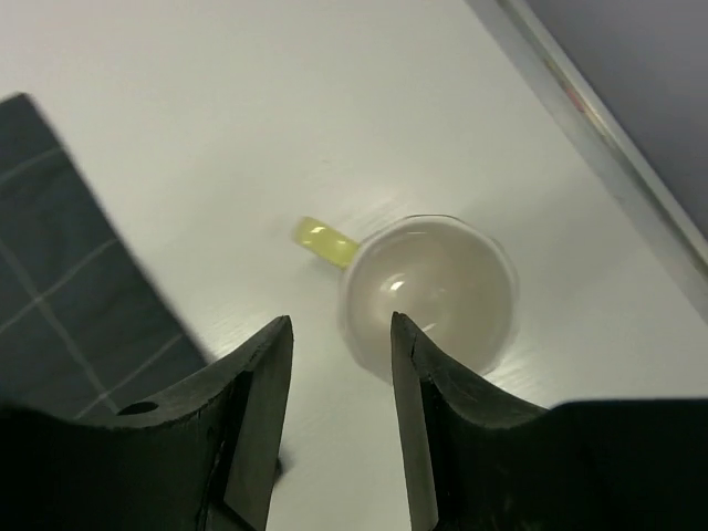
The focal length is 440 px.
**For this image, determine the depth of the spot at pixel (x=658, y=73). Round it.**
Approx. 30 centimetres.

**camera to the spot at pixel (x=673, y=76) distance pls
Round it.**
Approx. 29 centimetres.

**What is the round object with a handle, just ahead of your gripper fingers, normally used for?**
It is normally used for holding drinks.

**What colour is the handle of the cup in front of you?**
Yellow-green

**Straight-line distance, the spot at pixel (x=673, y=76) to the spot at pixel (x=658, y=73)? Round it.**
Approx. 1 centimetre.

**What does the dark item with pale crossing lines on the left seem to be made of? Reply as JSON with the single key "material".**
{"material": "fabric"}

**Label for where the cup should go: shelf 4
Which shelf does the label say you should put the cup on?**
The label says the cup should go on shelf 4.

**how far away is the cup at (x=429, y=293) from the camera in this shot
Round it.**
Approx. 31 centimetres.

